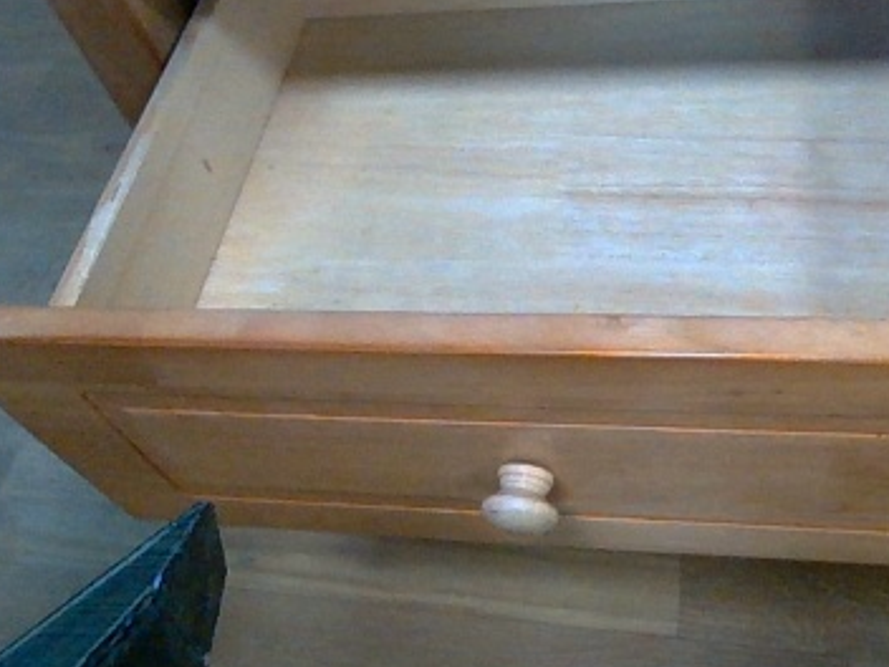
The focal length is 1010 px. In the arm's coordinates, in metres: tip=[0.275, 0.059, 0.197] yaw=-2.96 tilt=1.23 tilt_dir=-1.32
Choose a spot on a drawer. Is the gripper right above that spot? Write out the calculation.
Drawer: pixel (559, 339)
Spot straight below the gripper: below the image
Error right in the image ≈ -0.024 m
Error up in the image ≈ 0.126 m
Image right, in the arm's axes = (cos(yaw), sin(yaw)) = (cos(-2.96), sin(-2.96)) = (-0.984, -0.181)
Image up, in the arm's axes = (-sin(yaw), cos(yaw)) = (0.181, -0.984)
Move = error right × image right + error up × image up = -0.024 × (-0.984, -0.181) + 0.126 × (0.181, -0.984) = (0.046, -0.120) m
Goal = tip + move = (0.275, 0.059) + (0.046, -0.120) = (0.321, -0.061) m
Distance to move = √(0.046² + (-0.120)²) = 0.129 m
Lined up (within 0.02 m)? 0.129 ≥ 0.02, so no
